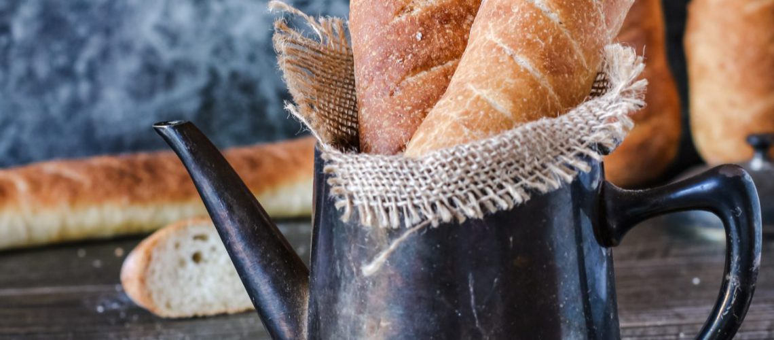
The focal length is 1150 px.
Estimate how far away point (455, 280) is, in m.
0.41
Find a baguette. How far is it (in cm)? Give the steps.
Position in the image: (184, 273)
Edges: (123, 260), (246, 291)
Apparent span = sqrt((246 - 123)^2 + (291 - 260)^2) = 127 px
Actual span ≈ 7.0 cm
Depth = focal length * actual span / apparent span = 1150 * 7.0 / 127 = 63.4 cm
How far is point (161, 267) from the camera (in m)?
0.64
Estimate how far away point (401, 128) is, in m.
0.43
